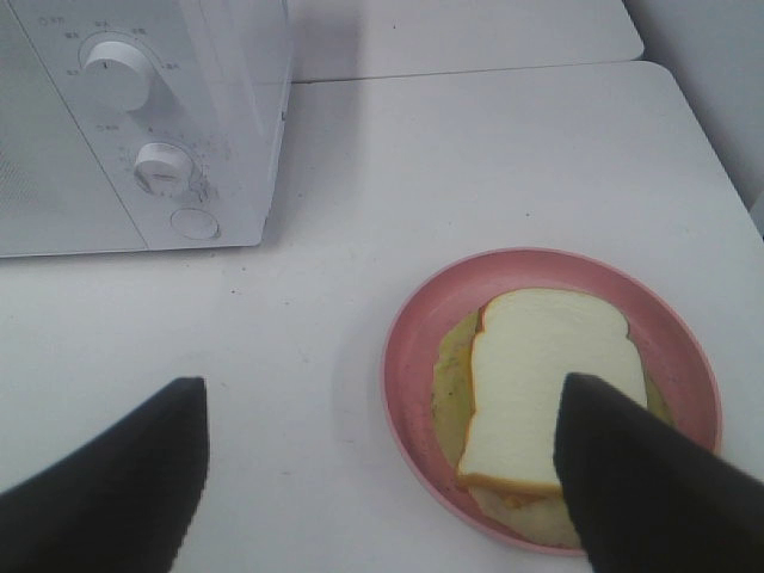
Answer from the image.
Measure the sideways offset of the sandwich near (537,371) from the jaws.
right: 3.9 in
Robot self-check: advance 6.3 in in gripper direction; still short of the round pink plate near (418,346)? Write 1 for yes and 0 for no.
1
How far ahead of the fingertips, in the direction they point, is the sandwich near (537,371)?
8.2 in
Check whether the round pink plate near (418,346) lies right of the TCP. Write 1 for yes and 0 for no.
1
